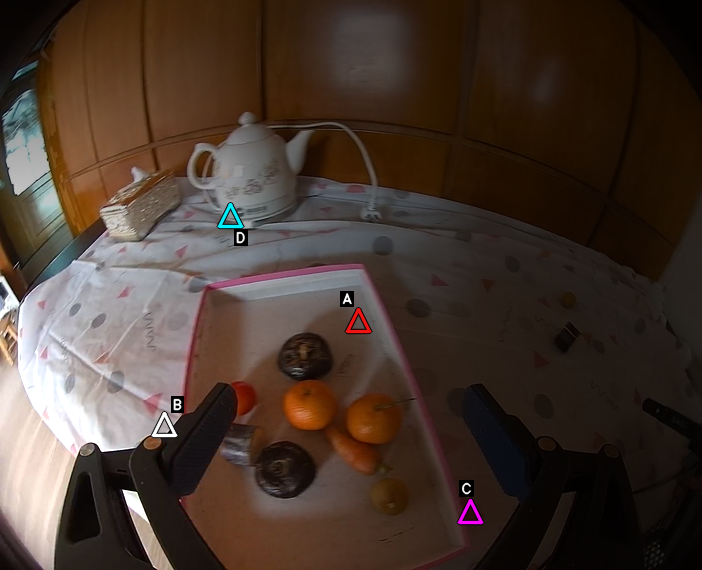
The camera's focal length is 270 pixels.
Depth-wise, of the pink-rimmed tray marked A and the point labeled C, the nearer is the point labeled C.
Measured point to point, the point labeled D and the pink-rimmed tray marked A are 30.8 cm apart.
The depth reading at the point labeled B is 18.8 cm.
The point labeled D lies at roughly 41.9 cm from the camera.
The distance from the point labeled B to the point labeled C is 27.3 cm.
